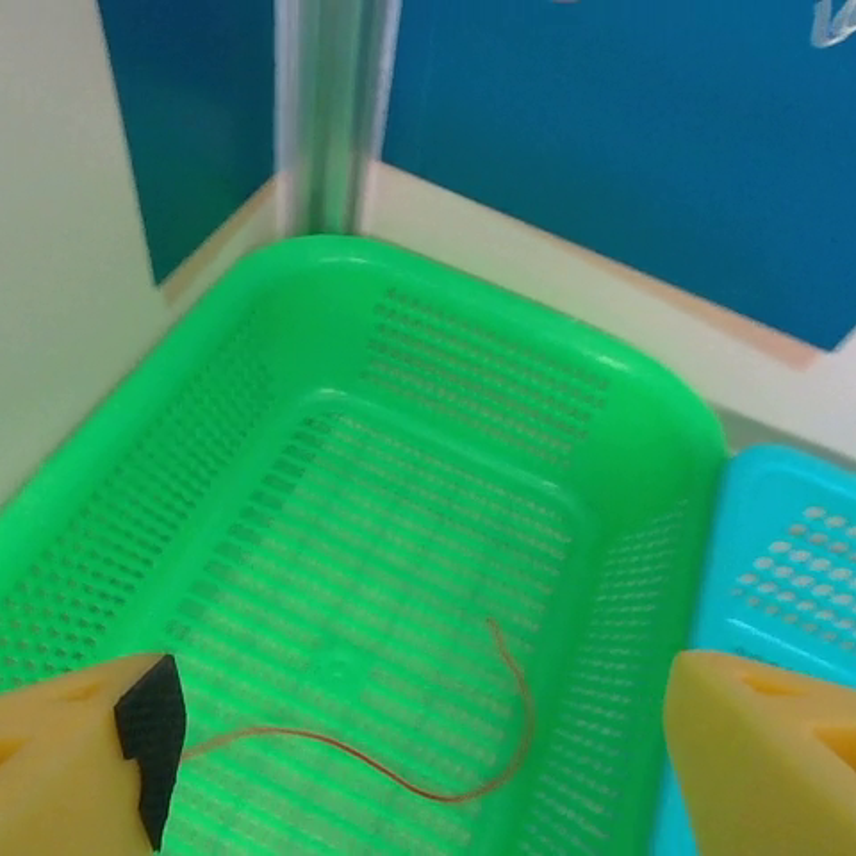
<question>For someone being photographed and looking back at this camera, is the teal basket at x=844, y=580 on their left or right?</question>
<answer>Left.</answer>
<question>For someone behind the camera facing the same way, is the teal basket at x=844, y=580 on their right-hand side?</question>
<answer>Yes.</answer>
